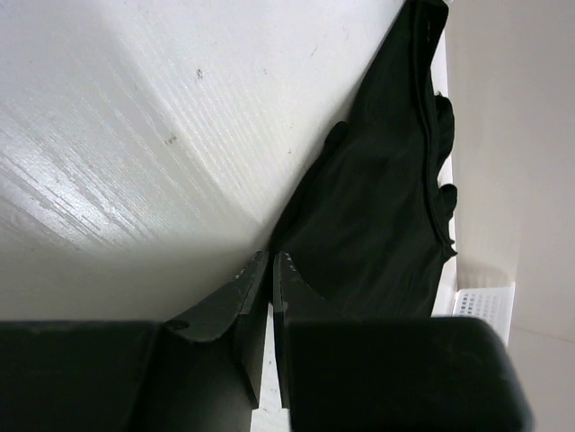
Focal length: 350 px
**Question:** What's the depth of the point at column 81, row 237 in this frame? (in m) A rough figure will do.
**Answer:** 0.09

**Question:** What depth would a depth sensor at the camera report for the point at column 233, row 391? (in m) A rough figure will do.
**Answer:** 0.07

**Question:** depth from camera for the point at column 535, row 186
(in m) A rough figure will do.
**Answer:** 0.53

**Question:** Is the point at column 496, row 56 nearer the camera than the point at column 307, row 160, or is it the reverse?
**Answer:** point at column 307, row 160

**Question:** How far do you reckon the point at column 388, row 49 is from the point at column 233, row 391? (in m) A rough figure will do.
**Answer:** 0.24

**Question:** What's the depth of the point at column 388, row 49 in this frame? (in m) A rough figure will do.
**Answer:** 0.24

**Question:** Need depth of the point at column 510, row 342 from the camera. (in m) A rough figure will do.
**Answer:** 0.87

